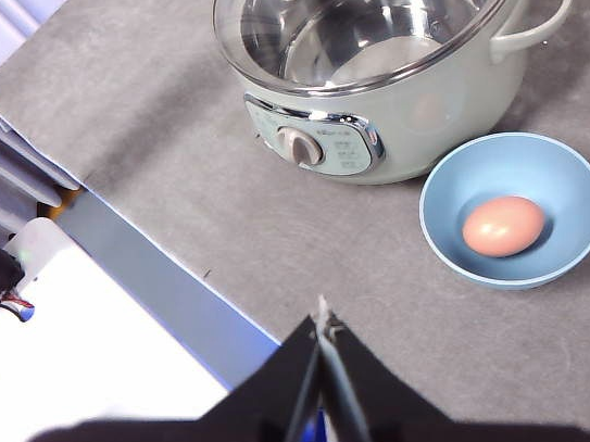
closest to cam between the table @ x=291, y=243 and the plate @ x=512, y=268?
the plate

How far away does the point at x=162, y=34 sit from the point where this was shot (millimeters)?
664 mm

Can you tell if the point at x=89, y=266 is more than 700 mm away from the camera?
no

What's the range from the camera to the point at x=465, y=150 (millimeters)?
366 mm

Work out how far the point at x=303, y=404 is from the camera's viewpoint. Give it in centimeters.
9.2 cm

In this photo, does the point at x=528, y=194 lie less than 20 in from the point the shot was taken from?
yes

